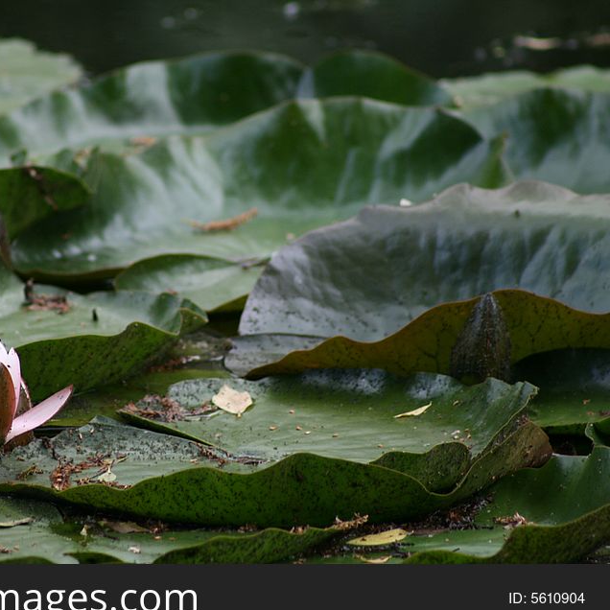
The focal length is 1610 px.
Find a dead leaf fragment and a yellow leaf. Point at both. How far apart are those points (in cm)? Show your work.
Dead leaf fragment: pixel (225, 222), depth: about 103.2 cm
Yellow leaf: pixel (380, 538), depth: about 67.2 cm
Offset in the image plane: about 16.2 cm
Depth offset = 103.2 - 67.2 = 36.0 cm
Total distance = sqrt(offset in the image plane^2 + depth offset^2) = sqrt(16.2^2 + 36.0^2) = 39.5 cm
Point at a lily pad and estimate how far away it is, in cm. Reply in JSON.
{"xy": [235, 479], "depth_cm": 66.6}
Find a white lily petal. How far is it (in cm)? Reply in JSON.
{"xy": [39, 413], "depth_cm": 73.0}
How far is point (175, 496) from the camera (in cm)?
67.2
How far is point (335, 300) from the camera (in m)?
0.870
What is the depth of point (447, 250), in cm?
86.1
